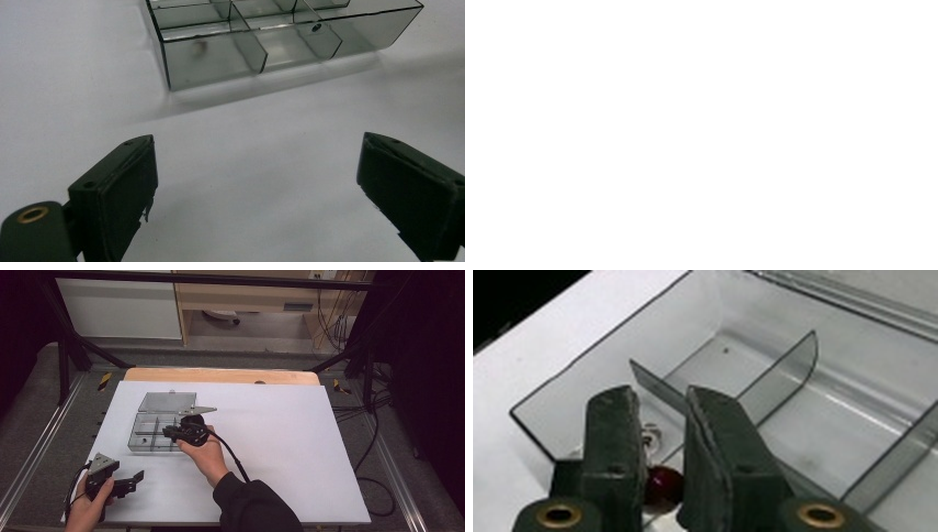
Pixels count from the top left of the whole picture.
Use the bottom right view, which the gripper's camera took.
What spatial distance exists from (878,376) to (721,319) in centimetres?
8.7

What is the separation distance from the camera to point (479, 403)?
29.8cm

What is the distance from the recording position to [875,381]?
0.231 m

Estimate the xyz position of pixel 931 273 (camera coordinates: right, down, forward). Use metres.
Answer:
(0.095, -0.055, 0.247)

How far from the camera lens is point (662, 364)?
26.8cm

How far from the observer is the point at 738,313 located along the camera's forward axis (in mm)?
270

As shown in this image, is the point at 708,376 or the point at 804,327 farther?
the point at 708,376

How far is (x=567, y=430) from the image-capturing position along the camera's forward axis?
0.797 feet

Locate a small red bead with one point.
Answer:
(660, 486)

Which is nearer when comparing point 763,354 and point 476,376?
point 763,354

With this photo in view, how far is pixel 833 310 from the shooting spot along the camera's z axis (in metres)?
0.221

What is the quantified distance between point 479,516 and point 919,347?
0.202m

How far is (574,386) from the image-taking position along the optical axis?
0.235 metres

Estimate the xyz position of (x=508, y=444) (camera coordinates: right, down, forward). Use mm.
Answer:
(-105, 23, 270)

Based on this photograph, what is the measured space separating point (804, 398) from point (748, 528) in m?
0.170

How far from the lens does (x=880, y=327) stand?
20.8 cm

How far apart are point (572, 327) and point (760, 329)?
12.4 centimetres
